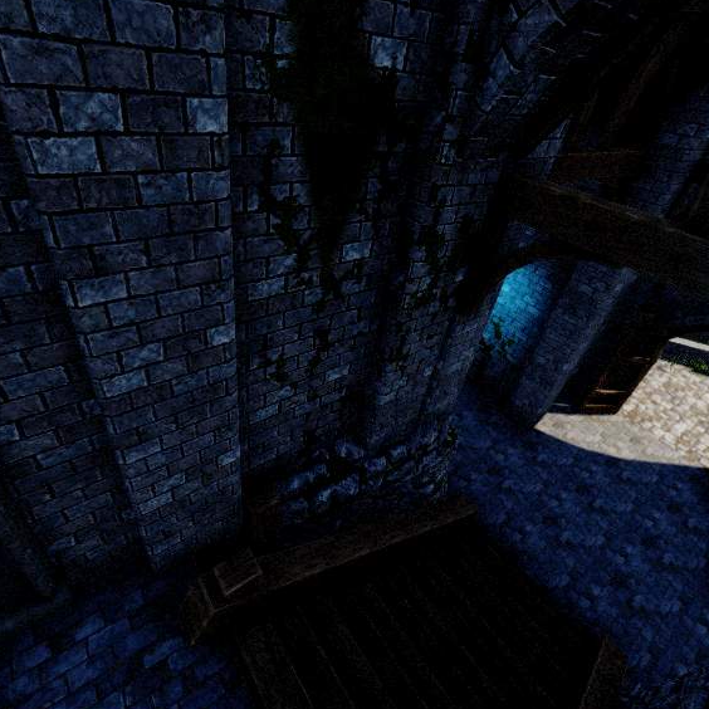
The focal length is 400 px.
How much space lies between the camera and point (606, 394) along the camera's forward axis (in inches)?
462

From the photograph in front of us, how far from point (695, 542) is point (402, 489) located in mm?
7564

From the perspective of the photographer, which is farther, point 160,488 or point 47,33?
point 160,488

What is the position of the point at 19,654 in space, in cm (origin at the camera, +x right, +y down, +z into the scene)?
(-309, 276, 364)

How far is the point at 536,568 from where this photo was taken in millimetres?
8282

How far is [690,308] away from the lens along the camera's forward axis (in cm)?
1036

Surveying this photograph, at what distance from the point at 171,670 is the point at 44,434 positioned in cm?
256

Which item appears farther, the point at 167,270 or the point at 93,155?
the point at 167,270

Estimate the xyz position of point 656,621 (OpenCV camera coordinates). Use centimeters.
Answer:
(559, 495, 786)

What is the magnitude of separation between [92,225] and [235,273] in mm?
1155

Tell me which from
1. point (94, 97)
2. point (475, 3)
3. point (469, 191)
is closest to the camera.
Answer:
point (94, 97)

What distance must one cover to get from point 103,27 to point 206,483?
3564 millimetres

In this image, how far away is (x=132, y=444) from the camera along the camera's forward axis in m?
3.11

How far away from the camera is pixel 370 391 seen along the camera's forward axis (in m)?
5.29

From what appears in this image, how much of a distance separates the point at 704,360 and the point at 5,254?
21805 mm

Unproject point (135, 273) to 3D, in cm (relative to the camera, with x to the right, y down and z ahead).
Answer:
(-134, -50, 238)

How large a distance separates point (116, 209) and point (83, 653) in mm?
4118

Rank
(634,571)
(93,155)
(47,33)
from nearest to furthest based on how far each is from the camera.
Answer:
(47,33) < (93,155) < (634,571)

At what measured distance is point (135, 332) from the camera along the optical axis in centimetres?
260

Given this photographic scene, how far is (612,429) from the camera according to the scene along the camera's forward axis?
11.9m

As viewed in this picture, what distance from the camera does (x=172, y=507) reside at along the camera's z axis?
3848mm

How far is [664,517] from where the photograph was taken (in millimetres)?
9766

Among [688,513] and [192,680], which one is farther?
[688,513]
